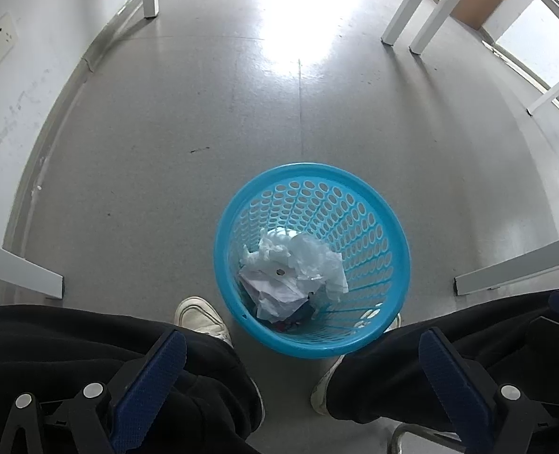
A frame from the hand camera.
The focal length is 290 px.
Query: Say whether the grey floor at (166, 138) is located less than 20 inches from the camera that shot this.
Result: no
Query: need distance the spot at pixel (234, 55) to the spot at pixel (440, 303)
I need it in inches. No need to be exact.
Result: Around 39 inches.
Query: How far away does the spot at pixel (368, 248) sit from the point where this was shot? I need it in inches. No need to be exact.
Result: Maybe 18 inches.
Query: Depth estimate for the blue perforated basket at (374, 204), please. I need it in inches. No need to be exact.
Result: 17 inches or so.
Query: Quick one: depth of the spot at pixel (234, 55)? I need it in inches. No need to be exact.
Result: Depth: 33 inches.
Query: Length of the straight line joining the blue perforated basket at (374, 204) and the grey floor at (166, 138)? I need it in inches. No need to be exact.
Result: 21 inches or so.
